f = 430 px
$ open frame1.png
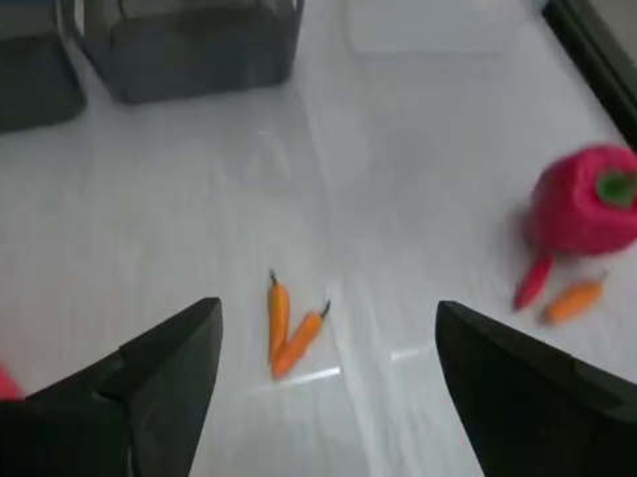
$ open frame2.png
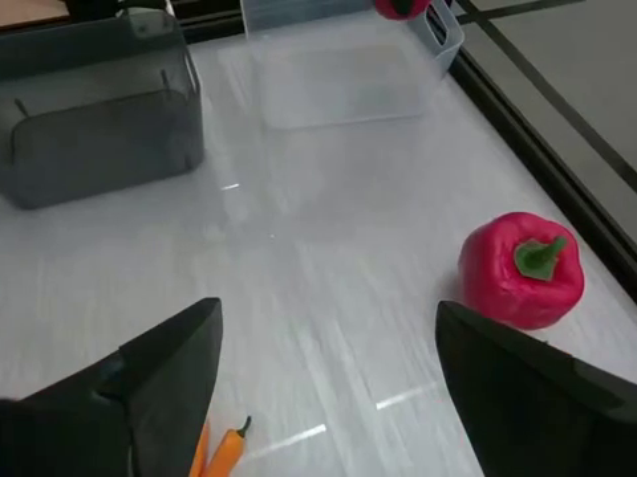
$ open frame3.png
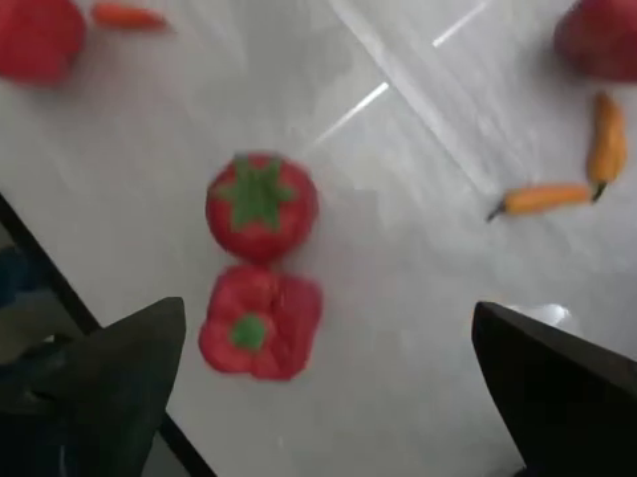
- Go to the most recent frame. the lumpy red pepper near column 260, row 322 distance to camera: 0.233 metres
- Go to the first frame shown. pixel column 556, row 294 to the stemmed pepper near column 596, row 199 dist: 0.083 metres
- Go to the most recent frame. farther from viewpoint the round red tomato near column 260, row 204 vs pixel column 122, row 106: pixel column 122, row 106
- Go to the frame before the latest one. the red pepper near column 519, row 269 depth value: 0.284 metres
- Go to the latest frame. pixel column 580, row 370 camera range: 0.074 metres
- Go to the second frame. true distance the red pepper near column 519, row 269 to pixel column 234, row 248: 0.213 metres
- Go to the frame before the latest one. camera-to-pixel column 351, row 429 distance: 0.291 metres
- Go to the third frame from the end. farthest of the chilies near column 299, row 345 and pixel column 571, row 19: pixel column 571, row 19
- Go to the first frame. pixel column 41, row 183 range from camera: 0.355 metres
